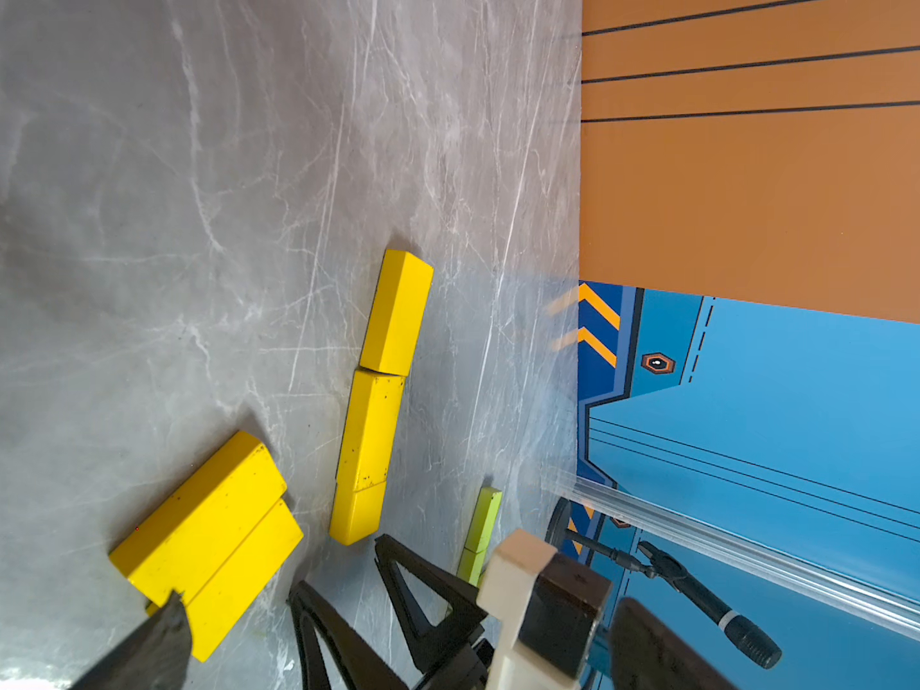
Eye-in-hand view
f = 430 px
Q: in the gripper frame, how should the end effector translate to align with the yellow brick at (402, 290), in cm?
=> left by 0.1 / up by 2.5
For alignment with the small block at (360, 504), what lateral step should the arm take, in cm?
=> left by 2.4
How much more must the gripper move forward for its fingers to be level with the yellow brick at (402, 290), in cm? Digits only.
=> 15.9
How far forward is the small block at (360, 504), measured from the fingertips along where the gripper points, in cm? Digits only.
=> 12.0
